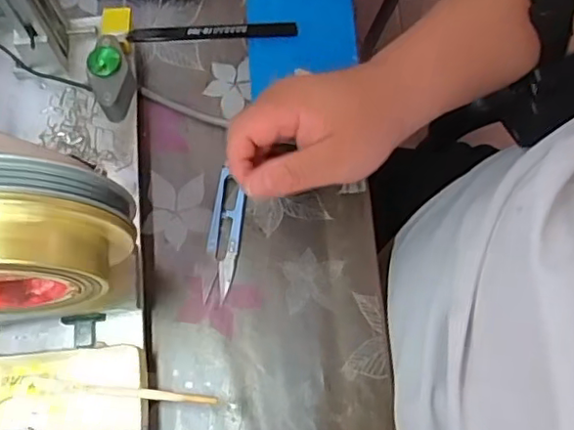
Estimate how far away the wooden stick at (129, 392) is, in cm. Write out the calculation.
Edges: (24, 381), (218, 402)
Actual size across the view ≈ 11.9 cm
Apparent size = sqrt((218 - 24)^2 + (402 - 381)^2) = 195 px
Focal length ≈ 590 px
Distance from the camera = focal length * actual size / apparent size = 590 * 11.9 / 195 = 36.0 cm
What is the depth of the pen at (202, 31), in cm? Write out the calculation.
Edges: (126, 36), (298, 29)
Actual size across the view ≈ 12.9 cm
Apparent size = sqrt((298 - 126)^2 + (36 - 29)^2) = 172 px
Distance from the camera = focal length * actual size / apparent size = 590 * 12.9 / 172 = 44.2 cm
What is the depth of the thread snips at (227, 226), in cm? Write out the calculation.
Edges: (227, 167), (206, 302)
Actual size across the view ≈ 9.8 cm
Apparent size = sqrt((227 - 206)^2 + (302 - 167)^2) = 137 px
Distance from the camera = focal length * actual size / apparent size = 590 * 9.8 / 137 = 42.2 cm
